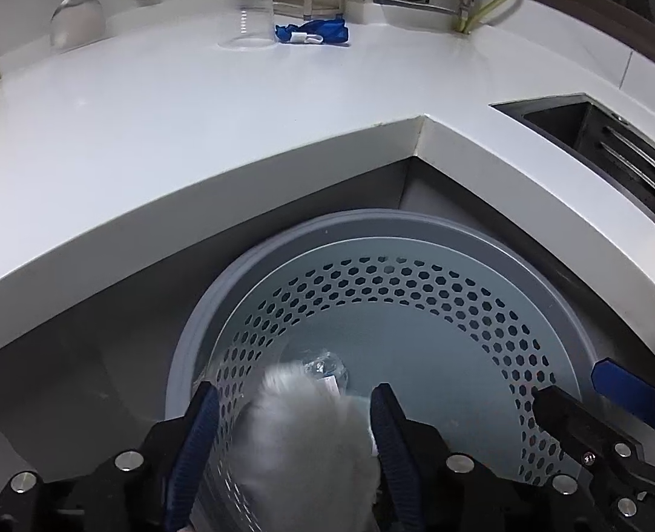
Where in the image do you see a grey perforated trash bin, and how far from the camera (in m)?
[416, 268], 0.288 m

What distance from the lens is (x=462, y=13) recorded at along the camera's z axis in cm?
62.0

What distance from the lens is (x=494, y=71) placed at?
0.419 m

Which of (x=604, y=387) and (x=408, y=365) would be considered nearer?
(x=604, y=387)

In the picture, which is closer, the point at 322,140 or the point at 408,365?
the point at 322,140

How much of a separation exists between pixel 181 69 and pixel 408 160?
0.725 feet

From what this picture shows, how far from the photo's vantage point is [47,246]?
126 mm

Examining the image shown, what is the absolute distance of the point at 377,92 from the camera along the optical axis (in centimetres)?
26.9

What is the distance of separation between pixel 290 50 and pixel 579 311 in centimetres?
36.2

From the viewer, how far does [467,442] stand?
32.4cm

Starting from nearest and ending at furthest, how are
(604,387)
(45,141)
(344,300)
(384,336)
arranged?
(604,387)
(45,141)
(344,300)
(384,336)

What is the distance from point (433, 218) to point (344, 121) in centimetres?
9.6

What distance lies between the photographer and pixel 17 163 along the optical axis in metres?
0.175

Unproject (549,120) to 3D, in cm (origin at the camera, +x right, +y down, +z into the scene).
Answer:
(27.0, -17.9, 36.5)

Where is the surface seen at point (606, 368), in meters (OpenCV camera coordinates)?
(0.142, 0.047, 0.143)

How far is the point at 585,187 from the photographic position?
217 millimetres

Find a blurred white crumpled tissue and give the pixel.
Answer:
[307, 456]

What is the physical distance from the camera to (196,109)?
222 mm

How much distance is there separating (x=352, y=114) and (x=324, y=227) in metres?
0.079
